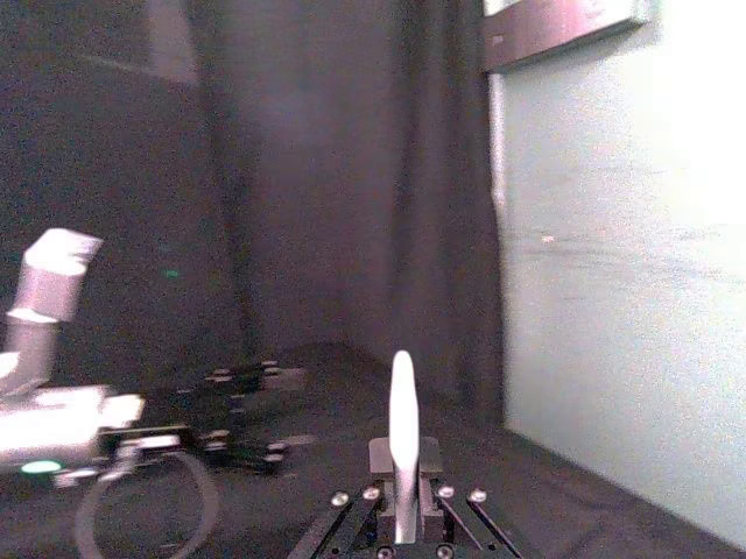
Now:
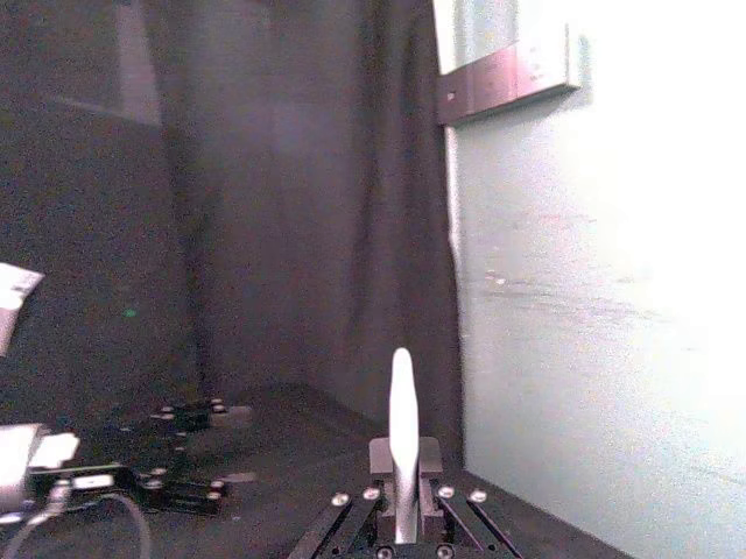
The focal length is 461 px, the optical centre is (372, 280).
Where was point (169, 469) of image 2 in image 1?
[228, 431]
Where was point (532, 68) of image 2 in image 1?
[591, 3]
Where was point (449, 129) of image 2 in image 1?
[494, 77]
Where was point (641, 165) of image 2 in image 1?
[714, 111]
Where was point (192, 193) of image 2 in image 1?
[231, 152]
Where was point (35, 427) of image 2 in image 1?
[103, 389]
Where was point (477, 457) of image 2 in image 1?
[518, 414]
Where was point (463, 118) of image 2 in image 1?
[510, 63]
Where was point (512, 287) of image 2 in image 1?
[560, 244]
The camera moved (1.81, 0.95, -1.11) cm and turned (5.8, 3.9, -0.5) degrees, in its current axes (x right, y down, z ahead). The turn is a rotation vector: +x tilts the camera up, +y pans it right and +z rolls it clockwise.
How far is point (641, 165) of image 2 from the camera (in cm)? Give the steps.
In image 1: (714, 111)
Lens distortion: small
Without the rotation = (714, 111) rotated by (-5.8, -3.9, 0.5) degrees = (660, 171)
Shift in x = 660 - 641 = 19 px
Pixels from centre = 660 - 372 = 288 px
Depth = (focal length * move right - pixels from centre * move ahead) / shift = (461 * 1.81 - 288 * (-1.11)) / 19 = (834.41 - (-319.68)) / 19 = 1154.09 / 19 = 60.7 cm
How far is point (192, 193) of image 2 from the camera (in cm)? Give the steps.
In image 1: (231, 152)
Lens distortion: small
Without the rotation = (231, 152) rotated by (-5.8, -3.9, 0.5) degrees = (201, 197)
Shift in x = 201 - 192 = 9 px, too small to triangulate
Depth ≈ 75.9 cm
